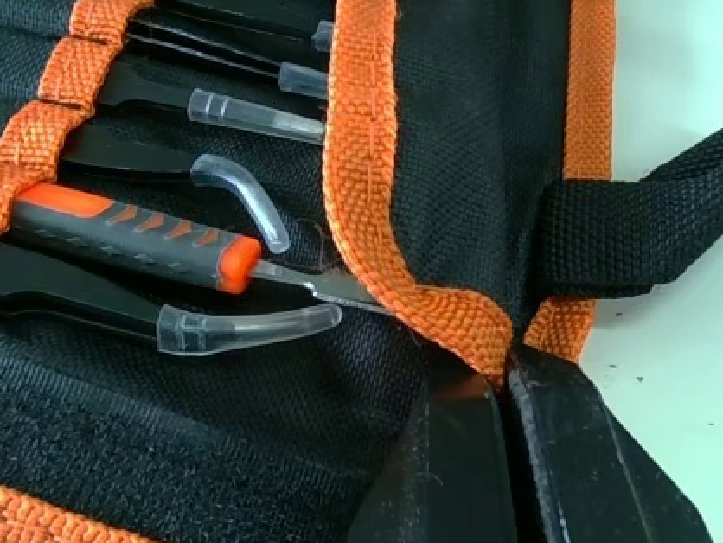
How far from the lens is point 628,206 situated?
10.7 cm

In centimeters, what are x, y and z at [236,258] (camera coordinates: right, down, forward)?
(-1.8, -0.2, 10.0)

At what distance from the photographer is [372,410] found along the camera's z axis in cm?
9.4

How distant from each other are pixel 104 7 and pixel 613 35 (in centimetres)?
10.1

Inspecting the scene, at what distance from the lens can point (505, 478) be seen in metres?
0.064

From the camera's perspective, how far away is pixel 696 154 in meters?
0.111

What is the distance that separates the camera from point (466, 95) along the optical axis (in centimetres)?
12.0

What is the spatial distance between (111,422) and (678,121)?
0.121 metres

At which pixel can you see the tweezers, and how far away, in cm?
(204,54), 13.0 cm

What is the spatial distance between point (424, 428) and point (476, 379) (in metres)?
0.014

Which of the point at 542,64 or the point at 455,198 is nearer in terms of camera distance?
the point at 455,198

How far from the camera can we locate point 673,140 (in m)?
0.134

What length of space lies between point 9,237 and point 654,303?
4.03 inches

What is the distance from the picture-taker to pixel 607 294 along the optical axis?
0.344 feet

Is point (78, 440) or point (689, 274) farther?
point (689, 274)

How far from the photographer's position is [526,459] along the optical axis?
6.7 cm

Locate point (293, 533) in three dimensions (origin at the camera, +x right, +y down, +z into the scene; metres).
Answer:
(-0.009, 0.033, 0.085)
